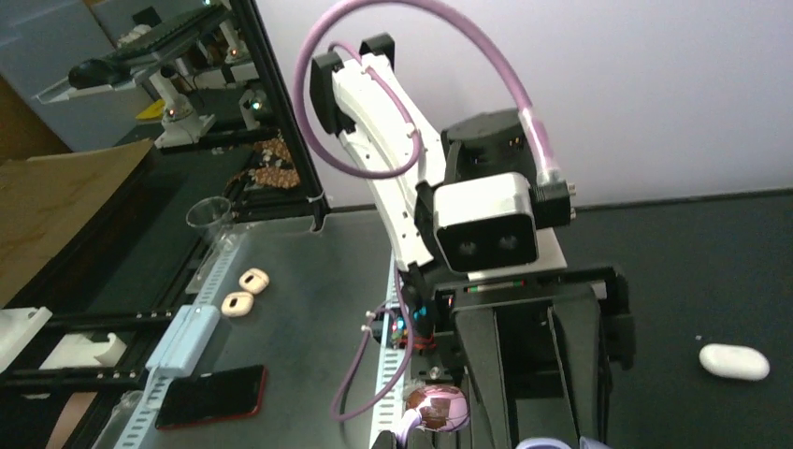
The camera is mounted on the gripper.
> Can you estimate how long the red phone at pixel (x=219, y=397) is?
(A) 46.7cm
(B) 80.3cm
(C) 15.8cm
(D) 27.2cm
C
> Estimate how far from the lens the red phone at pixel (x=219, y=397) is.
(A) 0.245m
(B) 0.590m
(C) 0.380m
B
